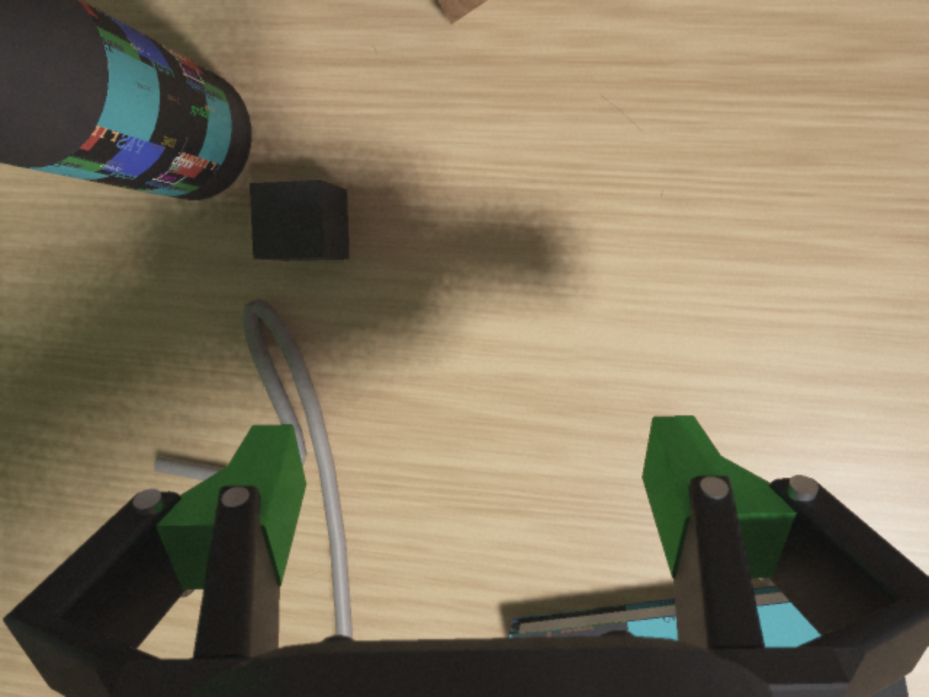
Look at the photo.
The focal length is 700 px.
The side offset from the fingertips to the bottle works out to 9.4 cm to the left.
The side offset from the fingertips to the block at (299,221) works out to 5.5 cm to the left.
The side offset from the fingertips to the surface at (682,340) works out to 7.2 cm to the right.
